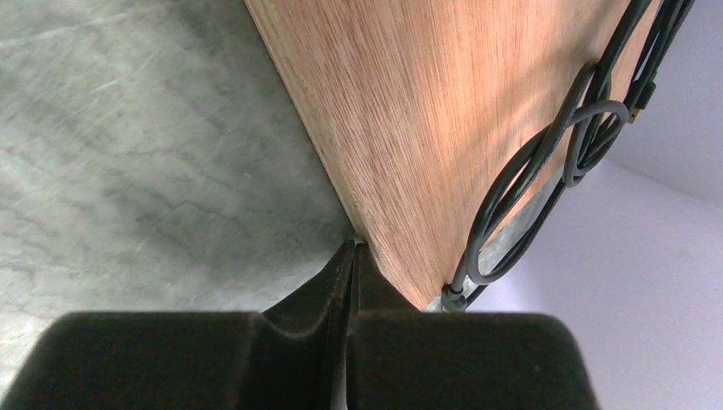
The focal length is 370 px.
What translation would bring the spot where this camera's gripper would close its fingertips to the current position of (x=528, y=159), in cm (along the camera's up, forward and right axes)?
(3.9, 2.2, 8.0)

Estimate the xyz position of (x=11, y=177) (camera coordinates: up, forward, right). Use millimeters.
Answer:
(5, 69, -67)

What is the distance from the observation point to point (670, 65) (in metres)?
0.29

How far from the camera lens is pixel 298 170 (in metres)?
0.12

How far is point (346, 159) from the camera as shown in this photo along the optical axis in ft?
0.38

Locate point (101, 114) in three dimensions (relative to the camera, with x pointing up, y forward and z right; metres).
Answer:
(0.018, 0.073, -0.053)

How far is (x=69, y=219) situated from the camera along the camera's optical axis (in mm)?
79

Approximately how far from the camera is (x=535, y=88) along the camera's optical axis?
171 mm

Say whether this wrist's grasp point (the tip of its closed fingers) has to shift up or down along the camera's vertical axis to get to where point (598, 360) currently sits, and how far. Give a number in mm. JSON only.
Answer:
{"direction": "down", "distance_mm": 107}

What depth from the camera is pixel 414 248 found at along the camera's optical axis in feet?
0.56

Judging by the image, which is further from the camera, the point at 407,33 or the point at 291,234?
the point at 291,234

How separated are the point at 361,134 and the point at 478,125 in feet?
0.21

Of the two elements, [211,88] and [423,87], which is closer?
[211,88]

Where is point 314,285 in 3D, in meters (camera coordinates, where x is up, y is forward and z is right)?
(-0.022, 0.097, -0.014)

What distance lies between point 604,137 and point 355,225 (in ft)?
0.62

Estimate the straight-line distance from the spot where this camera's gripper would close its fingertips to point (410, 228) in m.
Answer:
0.03

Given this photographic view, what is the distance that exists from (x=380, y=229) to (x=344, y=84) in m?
0.06

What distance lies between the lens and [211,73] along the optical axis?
0.08 m

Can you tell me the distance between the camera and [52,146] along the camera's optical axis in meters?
0.07

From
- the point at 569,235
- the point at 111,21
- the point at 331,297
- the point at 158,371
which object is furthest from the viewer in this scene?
the point at 569,235

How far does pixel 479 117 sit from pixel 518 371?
0.447 ft

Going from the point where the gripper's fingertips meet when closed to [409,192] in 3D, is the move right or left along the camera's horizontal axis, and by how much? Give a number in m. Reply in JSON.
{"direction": "right", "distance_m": 0.022}

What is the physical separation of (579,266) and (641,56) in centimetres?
18.2

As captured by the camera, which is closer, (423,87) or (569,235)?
(423,87)

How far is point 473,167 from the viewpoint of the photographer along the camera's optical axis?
0.17 metres

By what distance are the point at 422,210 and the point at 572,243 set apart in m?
0.26

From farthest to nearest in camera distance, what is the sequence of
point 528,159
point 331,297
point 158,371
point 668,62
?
point 668,62 > point 528,159 > point 331,297 > point 158,371
